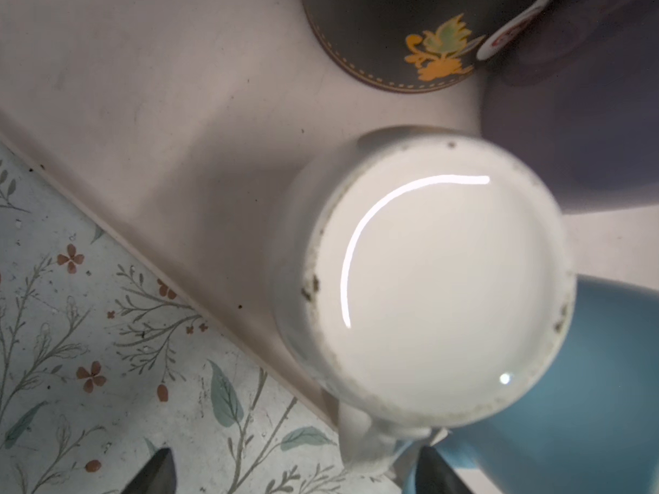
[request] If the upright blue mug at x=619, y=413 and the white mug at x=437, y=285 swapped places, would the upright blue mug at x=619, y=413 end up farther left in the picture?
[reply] Yes.
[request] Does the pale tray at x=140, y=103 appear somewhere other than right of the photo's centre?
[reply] Yes.
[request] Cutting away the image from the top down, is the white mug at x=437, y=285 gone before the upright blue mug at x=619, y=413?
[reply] Yes.
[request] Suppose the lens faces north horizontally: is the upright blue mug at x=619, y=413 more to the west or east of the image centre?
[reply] East.
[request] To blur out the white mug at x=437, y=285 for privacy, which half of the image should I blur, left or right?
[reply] Right.
